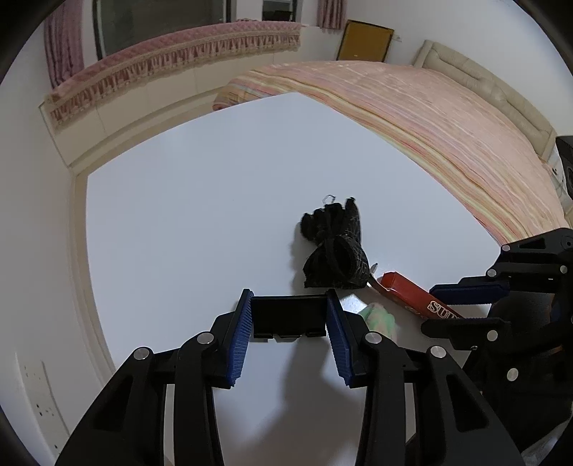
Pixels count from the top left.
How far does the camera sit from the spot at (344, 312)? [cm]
around 9.4 cm
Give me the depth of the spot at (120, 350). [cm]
around 9.9 cm
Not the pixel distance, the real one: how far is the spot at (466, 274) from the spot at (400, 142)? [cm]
around 38.6 cm
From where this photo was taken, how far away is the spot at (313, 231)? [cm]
around 13.8 cm
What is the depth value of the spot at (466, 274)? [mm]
around 146 mm
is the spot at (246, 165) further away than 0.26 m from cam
no
